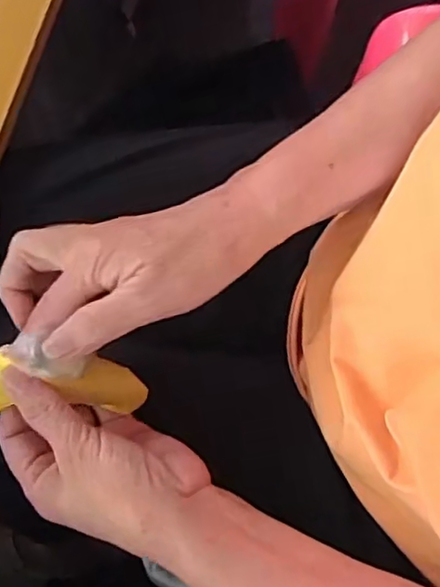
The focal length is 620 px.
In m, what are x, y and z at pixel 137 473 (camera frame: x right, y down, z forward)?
(-0.041, 0.089, 0.294)

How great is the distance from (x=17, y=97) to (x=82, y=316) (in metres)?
0.193

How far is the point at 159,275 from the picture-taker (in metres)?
0.304

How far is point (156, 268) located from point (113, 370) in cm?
7.4

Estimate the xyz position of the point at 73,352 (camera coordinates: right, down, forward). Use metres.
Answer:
(-0.072, 0.031, 0.306)

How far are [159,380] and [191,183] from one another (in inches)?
5.36

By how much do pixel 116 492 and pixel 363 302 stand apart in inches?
6.24

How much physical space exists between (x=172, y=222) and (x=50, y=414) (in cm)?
11.3

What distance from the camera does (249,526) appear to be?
29.8 cm

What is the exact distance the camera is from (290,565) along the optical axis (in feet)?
0.918

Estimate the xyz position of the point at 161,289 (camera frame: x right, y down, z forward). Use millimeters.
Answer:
(-28, 1, 305)

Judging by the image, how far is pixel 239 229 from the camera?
31.3 cm

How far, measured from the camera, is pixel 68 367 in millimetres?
312

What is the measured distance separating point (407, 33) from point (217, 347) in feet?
0.830

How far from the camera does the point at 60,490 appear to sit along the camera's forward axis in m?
0.304

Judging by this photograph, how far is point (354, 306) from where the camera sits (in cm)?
33.2

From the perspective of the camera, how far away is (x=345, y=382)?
0.324 m

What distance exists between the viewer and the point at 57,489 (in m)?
0.305
